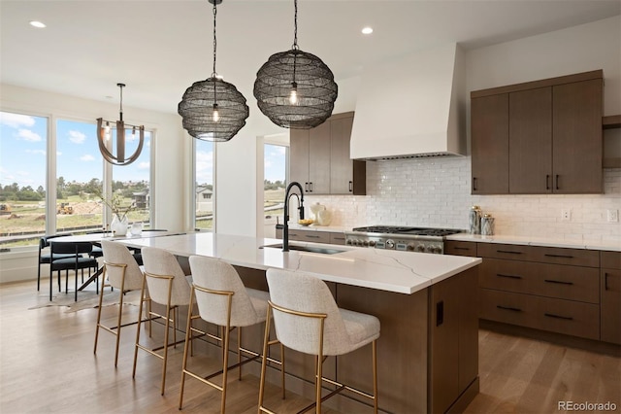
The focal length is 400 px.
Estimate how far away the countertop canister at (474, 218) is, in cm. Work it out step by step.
Edge pixels: (476, 205), (474, 234)
Real size ≈ 31.8 cm
Apparent size = √((476 - 474)² + (234 - 205)²) = 29 px
Distance from the camera = focal length · real size / apparent size = 400 · 31.8 / 29 = 438.6 cm
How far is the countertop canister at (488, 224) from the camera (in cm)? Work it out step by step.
Edge pixels: (487, 213), (487, 235)
Real size ≈ 23.6 cm
Apparent size = 235 - 213 = 22 px
Distance from the camera = focal length · real size / apparent size = 400 · 23.6 / 22 = 429.1 cm
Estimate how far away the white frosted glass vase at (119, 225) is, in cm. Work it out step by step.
Edge pixels: (115, 213), (115, 236)
Real size ≈ 30.7 cm
Apparent size = 236 - 213 = 23 px
Distance from the camera = focal length · real size / apparent size = 400 · 30.7 / 23 = 533.9 cm
